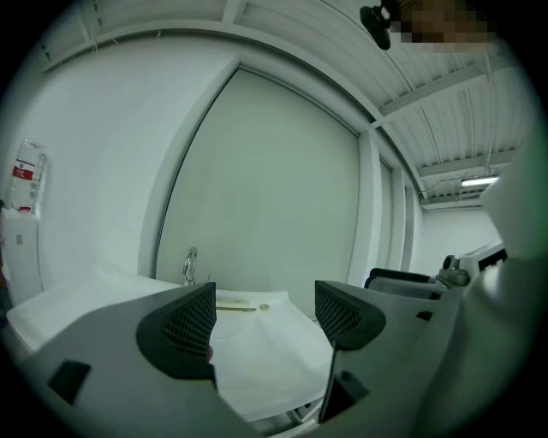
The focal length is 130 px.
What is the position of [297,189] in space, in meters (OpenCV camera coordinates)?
(0.188, -0.211, 0.881)

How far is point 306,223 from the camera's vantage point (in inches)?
35.30

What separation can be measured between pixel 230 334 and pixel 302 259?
0.636 meters

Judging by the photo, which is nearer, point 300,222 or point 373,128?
point 300,222

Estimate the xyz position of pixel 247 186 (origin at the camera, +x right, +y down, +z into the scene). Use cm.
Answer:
(-14.1, -20.0, 74.9)

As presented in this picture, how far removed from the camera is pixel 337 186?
3.427 ft

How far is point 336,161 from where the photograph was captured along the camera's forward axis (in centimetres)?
106.3

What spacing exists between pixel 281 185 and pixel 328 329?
0.826 meters

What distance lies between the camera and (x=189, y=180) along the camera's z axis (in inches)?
24.77

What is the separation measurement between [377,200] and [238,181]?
1.292 metres

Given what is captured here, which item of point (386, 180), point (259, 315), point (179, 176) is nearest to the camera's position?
point (259, 315)

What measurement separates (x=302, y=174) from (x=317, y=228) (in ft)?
1.387

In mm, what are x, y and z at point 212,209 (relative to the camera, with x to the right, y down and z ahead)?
(-319, -57, 674)

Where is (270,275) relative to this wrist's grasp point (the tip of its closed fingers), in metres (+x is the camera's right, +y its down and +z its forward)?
(-0.012, 0.308, 0.674)

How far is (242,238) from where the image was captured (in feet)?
2.396

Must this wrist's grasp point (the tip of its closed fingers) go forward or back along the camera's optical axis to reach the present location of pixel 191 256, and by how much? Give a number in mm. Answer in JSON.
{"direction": "forward", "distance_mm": 248}

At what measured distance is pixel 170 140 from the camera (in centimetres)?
45.7

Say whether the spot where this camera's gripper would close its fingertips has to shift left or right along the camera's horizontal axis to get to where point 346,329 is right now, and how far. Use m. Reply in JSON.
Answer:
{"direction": "right", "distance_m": 0.032}

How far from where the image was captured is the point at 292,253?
848 millimetres

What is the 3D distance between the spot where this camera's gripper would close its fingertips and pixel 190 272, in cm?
48.5

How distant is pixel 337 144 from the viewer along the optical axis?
1.088 metres

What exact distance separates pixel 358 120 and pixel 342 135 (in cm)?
29.9

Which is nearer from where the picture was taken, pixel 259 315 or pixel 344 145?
pixel 259 315

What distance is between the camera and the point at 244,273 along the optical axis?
0.725 meters

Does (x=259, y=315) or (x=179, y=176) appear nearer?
(x=259, y=315)

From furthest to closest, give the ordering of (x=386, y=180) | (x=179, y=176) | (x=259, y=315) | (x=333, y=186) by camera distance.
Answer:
1. (x=386, y=180)
2. (x=333, y=186)
3. (x=179, y=176)
4. (x=259, y=315)

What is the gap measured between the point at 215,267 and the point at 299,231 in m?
0.578
